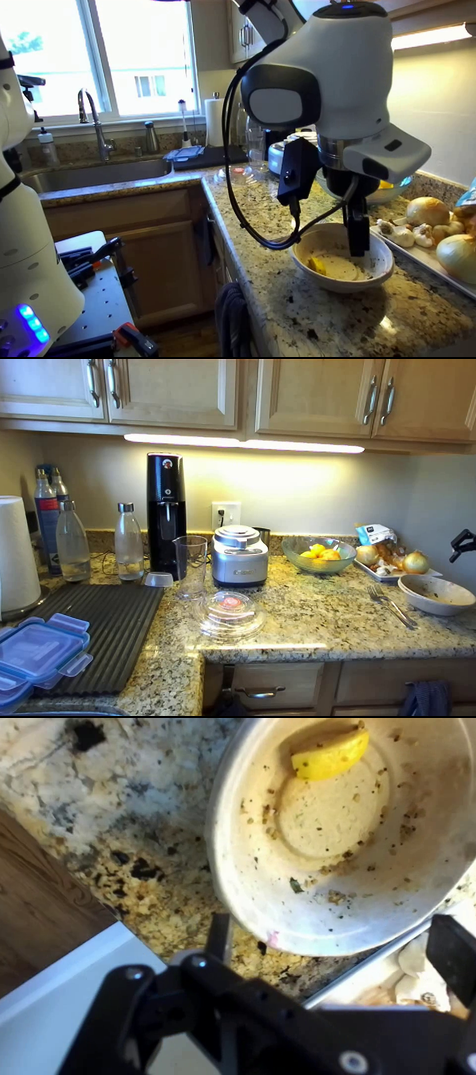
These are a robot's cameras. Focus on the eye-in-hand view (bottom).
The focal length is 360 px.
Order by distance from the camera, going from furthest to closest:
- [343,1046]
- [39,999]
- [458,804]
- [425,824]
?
[39,999]
[425,824]
[458,804]
[343,1046]

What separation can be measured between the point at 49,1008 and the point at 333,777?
3.926 ft

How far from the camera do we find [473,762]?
0.235 metres

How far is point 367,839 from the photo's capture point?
0.982 feet

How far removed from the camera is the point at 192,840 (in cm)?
27.3

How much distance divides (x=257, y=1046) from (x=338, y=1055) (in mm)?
25

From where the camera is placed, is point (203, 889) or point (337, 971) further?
point (337, 971)

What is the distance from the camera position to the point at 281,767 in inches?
10.04

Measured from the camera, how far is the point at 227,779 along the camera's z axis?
7.67 inches

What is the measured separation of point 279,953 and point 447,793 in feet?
0.646

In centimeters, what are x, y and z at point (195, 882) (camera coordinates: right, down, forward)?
(-3.3, -1.1, 29.1)

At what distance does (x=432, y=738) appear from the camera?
0.243 metres

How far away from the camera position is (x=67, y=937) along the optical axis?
4.152 feet

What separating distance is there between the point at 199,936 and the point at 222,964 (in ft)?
0.666

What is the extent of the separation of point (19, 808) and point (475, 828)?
0.302 meters

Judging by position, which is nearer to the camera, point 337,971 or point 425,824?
point 425,824

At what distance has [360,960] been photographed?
1.227 ft

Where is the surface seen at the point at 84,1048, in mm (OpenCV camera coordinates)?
(-34, 34, 83)

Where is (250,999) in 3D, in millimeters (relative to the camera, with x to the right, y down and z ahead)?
(3, 25, 89)

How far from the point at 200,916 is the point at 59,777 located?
14.1cm

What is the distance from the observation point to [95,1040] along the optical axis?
0.085 meters

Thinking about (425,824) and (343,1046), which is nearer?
(343,1046)

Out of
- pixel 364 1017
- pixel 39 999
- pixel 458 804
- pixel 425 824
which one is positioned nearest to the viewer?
pixel 364 1017
